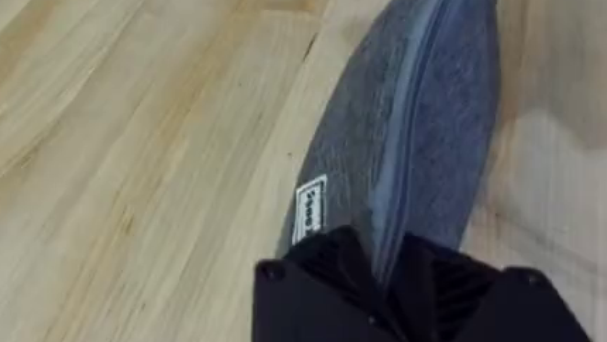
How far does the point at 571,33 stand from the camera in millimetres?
375

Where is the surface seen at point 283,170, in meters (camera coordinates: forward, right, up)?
(0.303, -0.012, 0.000)

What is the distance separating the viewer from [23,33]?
1.220ft

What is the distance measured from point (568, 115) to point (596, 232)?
0.081 metres

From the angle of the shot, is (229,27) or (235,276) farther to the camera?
(229,27)

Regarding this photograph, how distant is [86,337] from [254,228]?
0.103 m

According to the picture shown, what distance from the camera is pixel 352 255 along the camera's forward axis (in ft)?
0.516

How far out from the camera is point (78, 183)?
0.964ft

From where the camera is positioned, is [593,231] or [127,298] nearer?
[127,298]

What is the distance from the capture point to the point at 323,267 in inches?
5.86

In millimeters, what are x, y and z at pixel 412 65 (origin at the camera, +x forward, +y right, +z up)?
(224, 45, 43)

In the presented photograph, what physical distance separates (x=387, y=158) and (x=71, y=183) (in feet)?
0.633

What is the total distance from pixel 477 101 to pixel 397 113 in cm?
6.4

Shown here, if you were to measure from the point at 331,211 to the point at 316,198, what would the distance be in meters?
0.014

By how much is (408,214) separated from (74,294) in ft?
0.569

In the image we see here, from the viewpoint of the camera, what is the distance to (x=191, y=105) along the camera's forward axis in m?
0.332

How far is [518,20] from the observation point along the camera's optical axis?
0.383m

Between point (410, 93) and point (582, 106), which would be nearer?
point (410, 93)

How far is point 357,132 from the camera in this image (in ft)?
0.721

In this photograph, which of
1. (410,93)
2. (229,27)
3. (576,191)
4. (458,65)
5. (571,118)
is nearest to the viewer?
(410,93)

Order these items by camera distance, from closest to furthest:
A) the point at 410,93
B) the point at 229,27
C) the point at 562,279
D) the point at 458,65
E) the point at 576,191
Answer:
the point at 410,93
the point at 458,65
the point at 562,279
the point at 576,191
the point at 229,27

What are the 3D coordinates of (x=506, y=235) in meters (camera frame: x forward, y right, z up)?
(0.282, 0.105, -0.034)

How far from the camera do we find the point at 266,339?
0.373 ft
